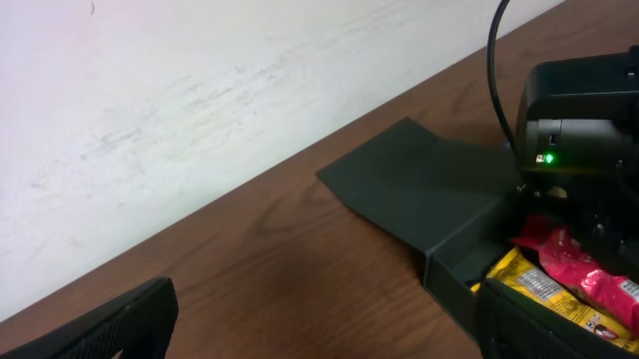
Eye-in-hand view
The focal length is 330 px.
The off-center distance of the yellow packet near <515, 272> from the gripper centerline is 21 cm to the right.
Aligning the TCP with the red packet near <609, 290> requires a shift to the right.
The yellow packet near <515, 272> lies ahead of the gripper tips, along the gripper axis, by 20 cm.
The remaining forward travel before the fingers are even with the red packet near <609, 290> is 15 cm.
